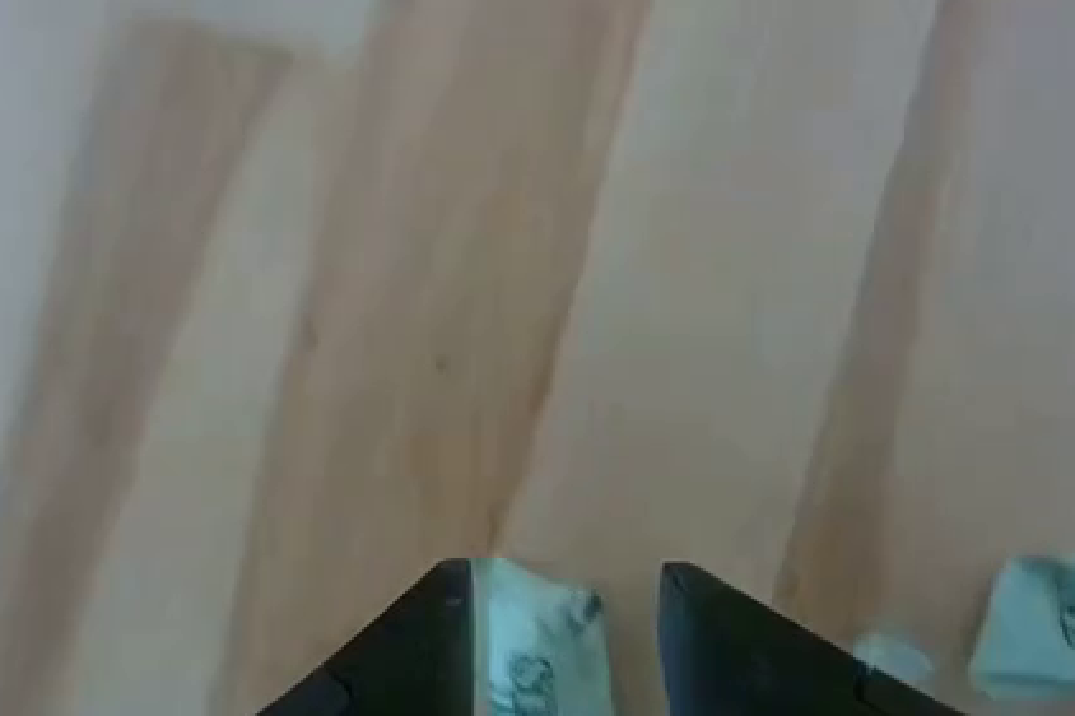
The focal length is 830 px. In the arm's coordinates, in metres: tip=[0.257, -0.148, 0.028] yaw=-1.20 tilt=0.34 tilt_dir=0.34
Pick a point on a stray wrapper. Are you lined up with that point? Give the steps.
Stray wrapper: at (546, 666)
Going straight down, the gripper lands at: (555, 569)
Gap right in the image: about -0.002 m
Gap up in the image: about -0.015 m
Image right, in the arm's axes = (cos(yaw), sin(yaw)) = (cos(-1.20), sin(-1.20)) = (0.362, -0.932)
Image up, in the arm's axes = (-sin(yaw), cos(yaw)) = (0.932, 0.362)
Move = gap right * image right + gap up * image up = -0.002 * (0.362, -0.932) + (-0.015) * (0.932, 0.362) = (-0.015, -0.004) m
New position = tip + move = (0.257, -0.148) + (-0.015, -0.004) = (0.242, -0.152) m
Length of the move = sqrt((-0.015)^2 + (-0.004)^2) = 0.016 m
Lined up (within 0.02 m)? 0.016 < 0.02, so yes
